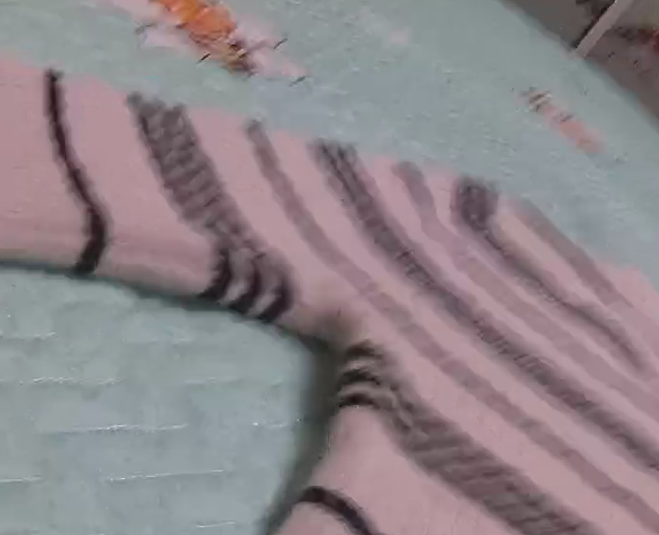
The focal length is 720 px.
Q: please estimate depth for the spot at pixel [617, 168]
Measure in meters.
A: approximately 0.689 m
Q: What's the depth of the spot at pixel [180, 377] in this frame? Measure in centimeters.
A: approximately 19.9 cm
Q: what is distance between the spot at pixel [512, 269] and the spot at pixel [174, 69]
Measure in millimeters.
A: approximately 183 mm
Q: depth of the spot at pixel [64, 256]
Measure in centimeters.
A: approximately 20.1 cm
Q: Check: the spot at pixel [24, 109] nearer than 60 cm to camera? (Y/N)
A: Y
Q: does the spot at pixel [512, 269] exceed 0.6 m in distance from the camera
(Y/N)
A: N
